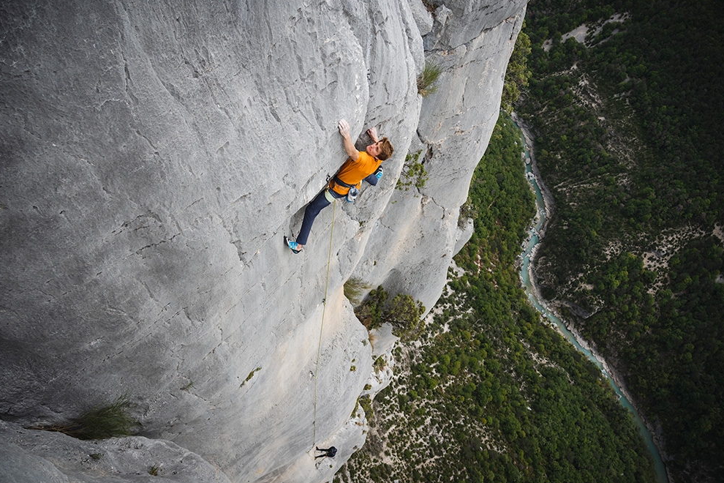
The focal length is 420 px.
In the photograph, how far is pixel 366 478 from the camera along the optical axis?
17.3 meters

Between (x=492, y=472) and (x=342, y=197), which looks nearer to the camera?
(x=342, y=197)

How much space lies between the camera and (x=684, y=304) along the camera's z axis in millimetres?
29890

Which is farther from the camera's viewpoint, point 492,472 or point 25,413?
point 492,472

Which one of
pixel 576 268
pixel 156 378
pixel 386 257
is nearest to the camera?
pixel 156 378

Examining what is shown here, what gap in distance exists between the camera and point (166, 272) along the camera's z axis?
531cm

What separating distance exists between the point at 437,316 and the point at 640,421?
736 inches

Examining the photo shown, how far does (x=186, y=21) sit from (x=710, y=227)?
1494 inches

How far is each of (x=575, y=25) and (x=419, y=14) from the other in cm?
3957

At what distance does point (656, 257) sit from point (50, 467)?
36.8 m

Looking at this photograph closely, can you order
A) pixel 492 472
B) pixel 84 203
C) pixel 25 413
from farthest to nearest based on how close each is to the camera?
pixel 492 472 > pixel 25 413 > pixel 84 203

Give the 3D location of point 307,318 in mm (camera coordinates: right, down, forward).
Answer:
(-1184, 1675, 9082)

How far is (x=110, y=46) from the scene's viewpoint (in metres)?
3.93

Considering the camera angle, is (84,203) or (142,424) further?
(142,424)

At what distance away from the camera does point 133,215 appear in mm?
4694

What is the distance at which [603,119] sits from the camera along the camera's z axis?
35.7m

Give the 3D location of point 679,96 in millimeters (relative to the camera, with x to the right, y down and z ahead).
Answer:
(26090, -11862, 34316)

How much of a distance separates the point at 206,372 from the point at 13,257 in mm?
3318

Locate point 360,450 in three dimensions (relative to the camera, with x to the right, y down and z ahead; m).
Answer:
(-0.08, 8.86, 17.77)

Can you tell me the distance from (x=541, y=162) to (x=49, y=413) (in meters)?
38.0

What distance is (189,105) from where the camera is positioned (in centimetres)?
463

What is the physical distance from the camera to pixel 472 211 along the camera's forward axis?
62.1 ft

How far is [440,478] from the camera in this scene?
60.2ft
